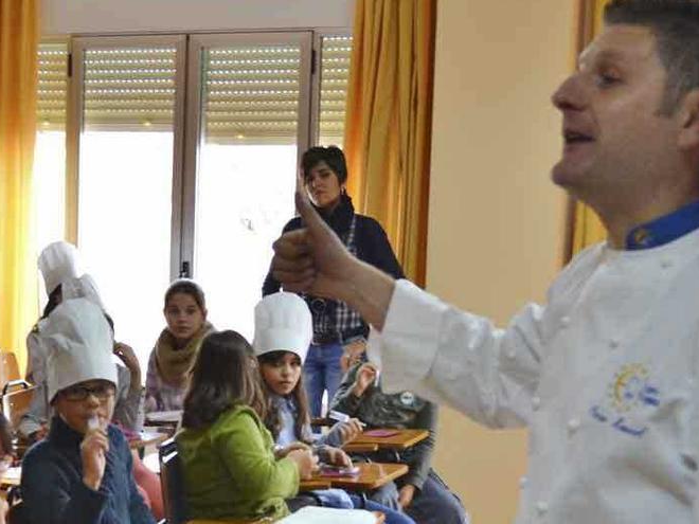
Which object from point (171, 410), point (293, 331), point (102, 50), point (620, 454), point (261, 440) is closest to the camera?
point (620, 454)

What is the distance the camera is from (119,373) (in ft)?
13.1

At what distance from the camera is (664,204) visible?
1.09m

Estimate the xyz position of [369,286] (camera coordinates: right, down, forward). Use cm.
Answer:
(3, 3, 135)

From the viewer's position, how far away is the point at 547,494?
1089mm

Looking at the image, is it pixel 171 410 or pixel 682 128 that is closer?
pixel 682 128

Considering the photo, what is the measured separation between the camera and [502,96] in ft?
15.0

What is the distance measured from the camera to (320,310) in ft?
14.2

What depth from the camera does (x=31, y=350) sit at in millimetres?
4316

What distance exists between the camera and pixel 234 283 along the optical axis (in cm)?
588

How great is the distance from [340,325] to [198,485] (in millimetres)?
1683

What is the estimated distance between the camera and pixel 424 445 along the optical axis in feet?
12.1

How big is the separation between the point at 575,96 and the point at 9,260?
5.51 meters

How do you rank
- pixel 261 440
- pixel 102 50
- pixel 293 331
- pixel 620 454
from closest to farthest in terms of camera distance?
pixel 620 454 < pixel 261 440 < pixel 293 331 < pixel 102 50

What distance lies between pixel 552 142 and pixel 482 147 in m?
0.33

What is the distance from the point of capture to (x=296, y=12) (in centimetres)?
559

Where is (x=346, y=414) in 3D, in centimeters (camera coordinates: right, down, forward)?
(-1, 58, 382)

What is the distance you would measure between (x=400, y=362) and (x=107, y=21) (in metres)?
5.06

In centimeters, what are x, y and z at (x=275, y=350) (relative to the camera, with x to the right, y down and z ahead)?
(-26, 32, 357)

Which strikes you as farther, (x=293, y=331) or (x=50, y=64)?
(x=50, y=64)

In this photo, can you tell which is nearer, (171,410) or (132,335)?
(171,410)

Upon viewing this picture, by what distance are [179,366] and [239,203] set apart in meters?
1.61

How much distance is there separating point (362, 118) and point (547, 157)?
113 centimetres
